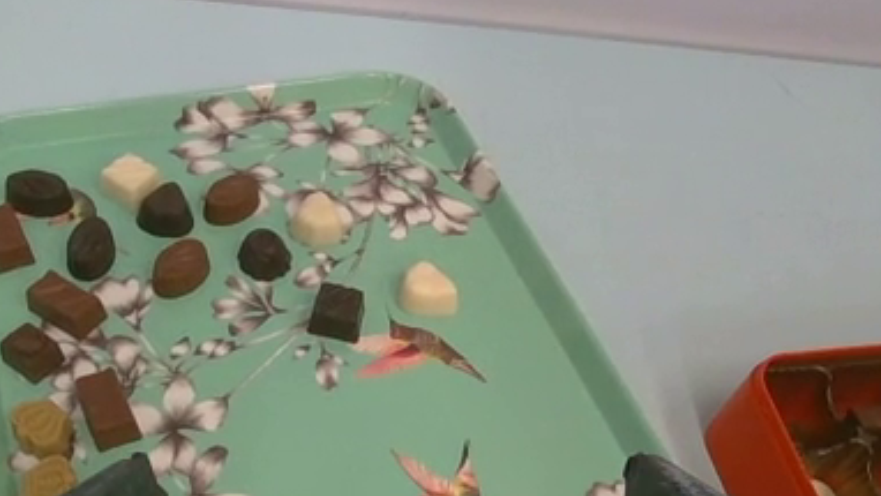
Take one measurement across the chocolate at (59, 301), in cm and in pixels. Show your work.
Physical size ≈ 3.7 cm
Endpoints: (33, 286), (96, 324)
Size in the image = sqrt((96 - 33)^2 + (324 - 286)^2) = 74 px
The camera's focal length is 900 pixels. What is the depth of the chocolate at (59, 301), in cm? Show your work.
Distance = focal length * physical size / size in the image = 900 * 3.7 / 74 = 45.0 cm
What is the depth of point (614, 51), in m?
0.678
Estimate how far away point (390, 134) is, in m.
0.574
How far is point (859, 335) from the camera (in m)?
0.539
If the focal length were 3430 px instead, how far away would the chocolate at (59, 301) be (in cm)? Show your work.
Distance = focal length * physical size / size in the image = 3430 * 3.7 / 74 = 171.5 cm
